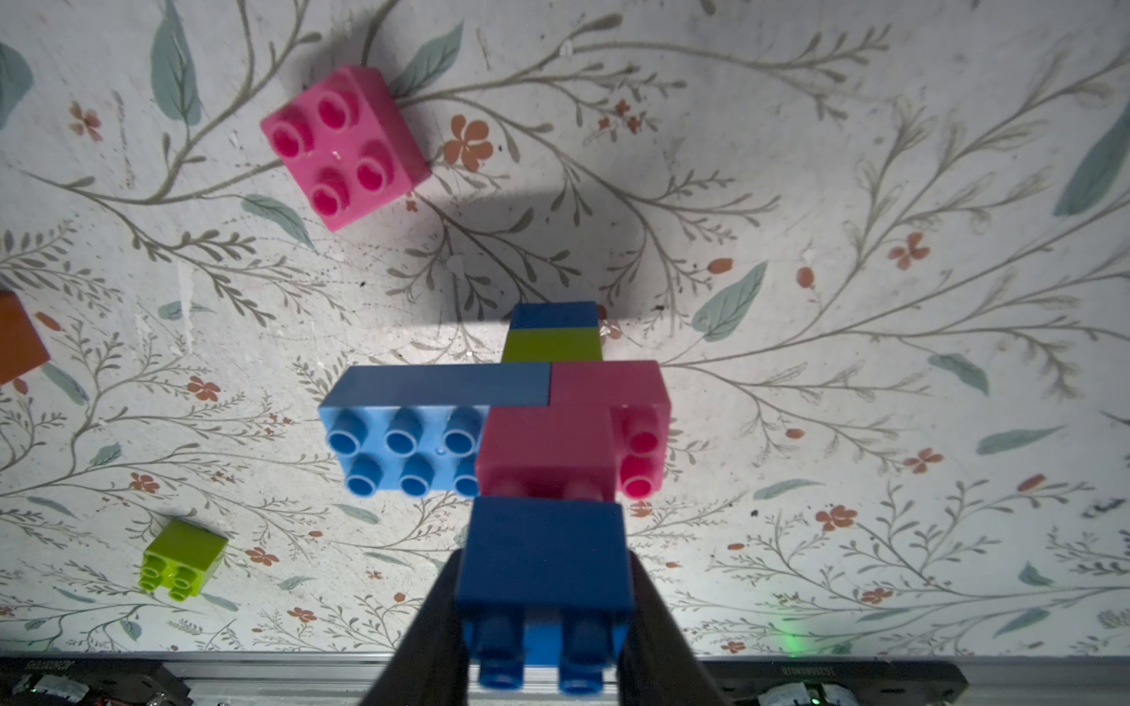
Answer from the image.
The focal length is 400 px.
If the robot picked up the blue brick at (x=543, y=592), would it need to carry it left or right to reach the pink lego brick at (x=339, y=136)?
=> left
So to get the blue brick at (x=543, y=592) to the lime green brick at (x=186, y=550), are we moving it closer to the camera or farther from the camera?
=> farther
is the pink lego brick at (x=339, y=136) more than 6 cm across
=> no
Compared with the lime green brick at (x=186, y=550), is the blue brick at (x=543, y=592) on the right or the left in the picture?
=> right
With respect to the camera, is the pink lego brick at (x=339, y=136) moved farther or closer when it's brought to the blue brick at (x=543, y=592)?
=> closer
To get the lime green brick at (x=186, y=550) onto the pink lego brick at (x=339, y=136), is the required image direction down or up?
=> up
